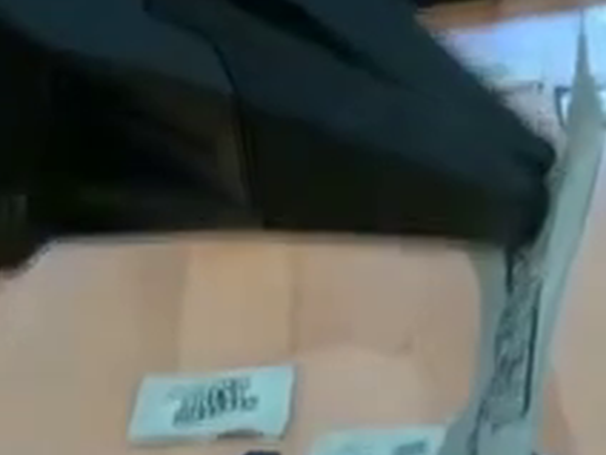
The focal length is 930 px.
Q: is pixel (404, 70) further away than 200 millimeters from cam
True or false?
A: False
Q: Guess how far pixel (324, 422) is from the lens. No need to be exact.
A: Around 337 millimeters
Q: I need to know: is pixel (258, 101) over 80 millimeters from the camera? True or false?
A: True
Q: Which is farther out, pixel (567, 250) or pixel (81, 210)?
A: Pixel (81, 210)
